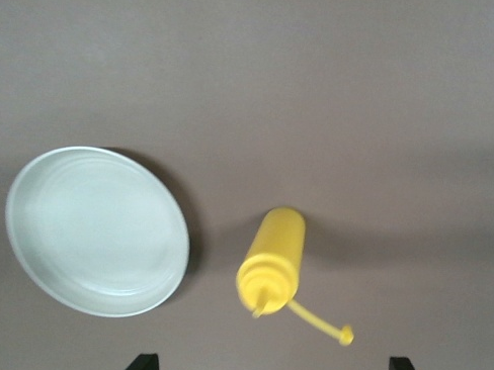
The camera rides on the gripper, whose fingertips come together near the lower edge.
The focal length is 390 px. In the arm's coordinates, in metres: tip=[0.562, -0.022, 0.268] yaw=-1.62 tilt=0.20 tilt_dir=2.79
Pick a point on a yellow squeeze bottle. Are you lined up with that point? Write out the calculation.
Yellow squeeze bottle: at (267, 274)
Where the gripper would land: (305, 202)
Error right in the image ≈ -0.022 m
Error up in the image ≈ -0.019 m
Image right, in the arm's axes = (cos(yaw), sin(yaw)) = (cos(-1.62), sin(-1.62)) = (-0.049, -0.999)
Image up, in the arm's axes = (-sin(yaw), cos(yaw)) = (0.999, -0.049)
Move = error right × image right + error up × image up = -0.022 × (-0.049, -0.999) + (-0.019) × (0.999, -0.049) = (-0.018, 0.023) m
New position = tip + move = (0.562, -0.022) + (-0.018, 0.023) = (0.544, 0.001) m
Distance to move = √((-0.018)² + 0.023²) = 0.029 m
Lined up (within 0.02 m)? 0.029 ≥ 0.02, so no
